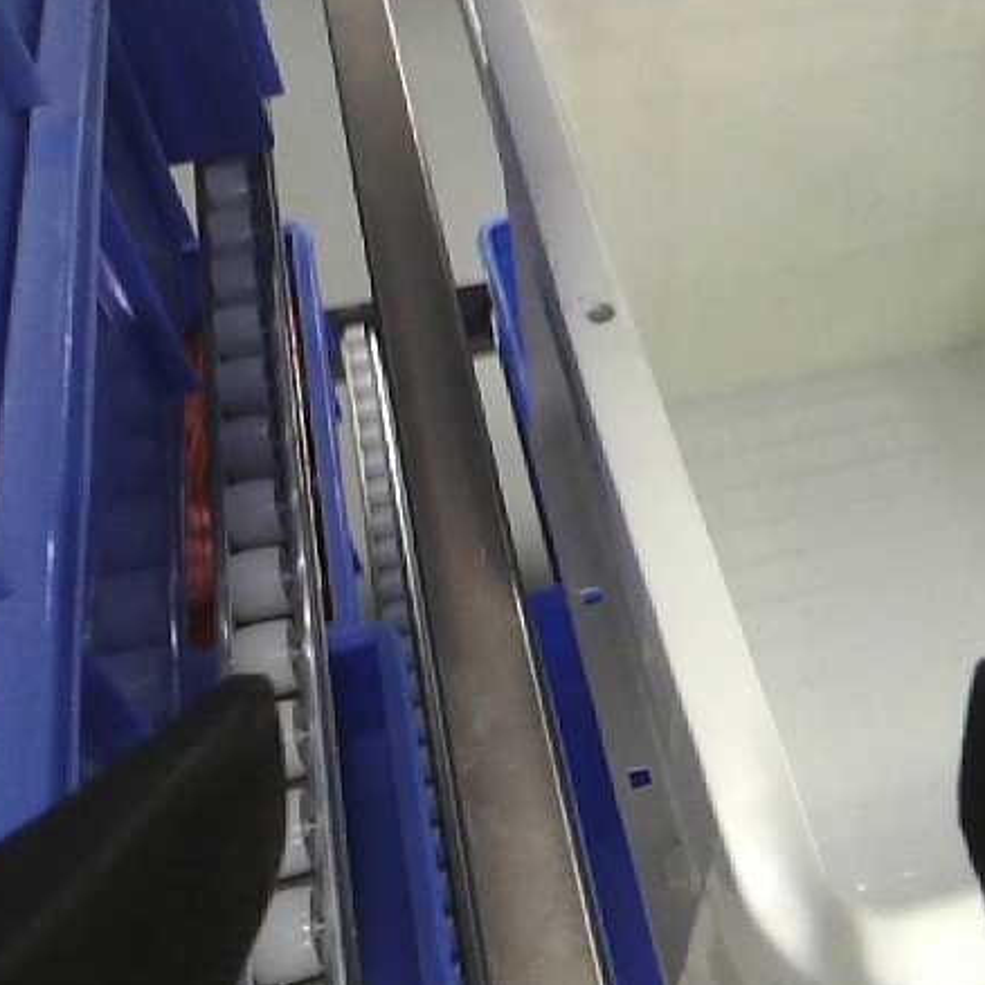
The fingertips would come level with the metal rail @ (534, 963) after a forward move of 0.19 m.
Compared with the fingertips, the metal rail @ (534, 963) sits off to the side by 0.03 m left.
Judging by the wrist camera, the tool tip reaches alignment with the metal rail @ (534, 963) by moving down.
